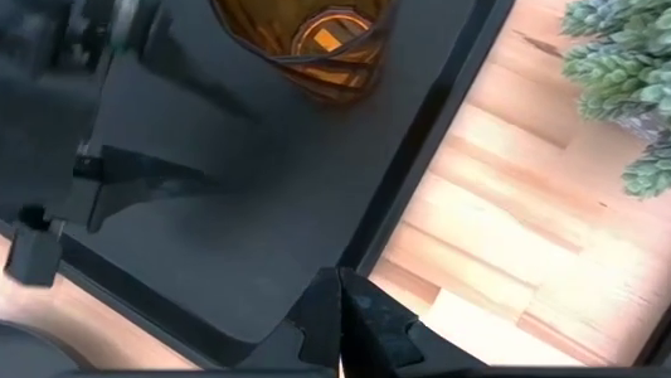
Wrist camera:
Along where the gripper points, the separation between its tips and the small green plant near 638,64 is 8.2 cm.
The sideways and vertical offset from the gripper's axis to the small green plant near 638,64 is 12.8 cm right and 5.4 cm up.
